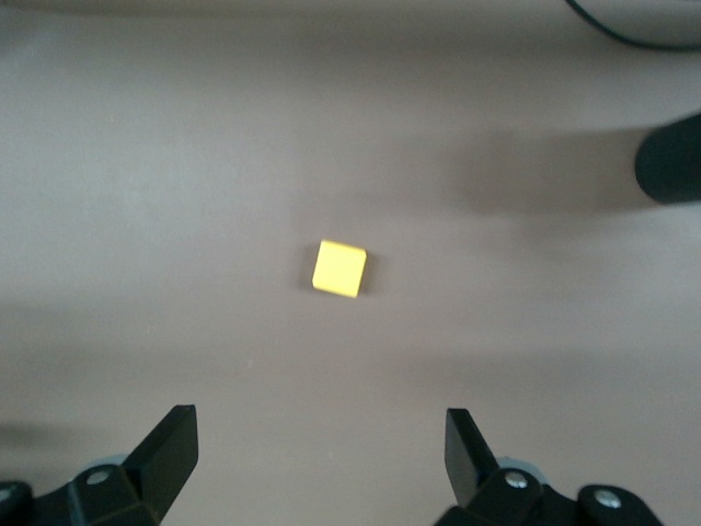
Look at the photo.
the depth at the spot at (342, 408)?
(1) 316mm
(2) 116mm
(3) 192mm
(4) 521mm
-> 4
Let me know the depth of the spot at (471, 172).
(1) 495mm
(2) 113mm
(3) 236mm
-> 1
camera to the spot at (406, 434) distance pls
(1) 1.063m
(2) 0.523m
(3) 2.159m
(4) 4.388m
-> 2
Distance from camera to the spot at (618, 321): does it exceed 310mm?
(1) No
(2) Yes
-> 2
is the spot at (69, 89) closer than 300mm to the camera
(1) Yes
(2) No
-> 2
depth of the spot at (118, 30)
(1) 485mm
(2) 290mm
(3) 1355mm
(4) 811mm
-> 1
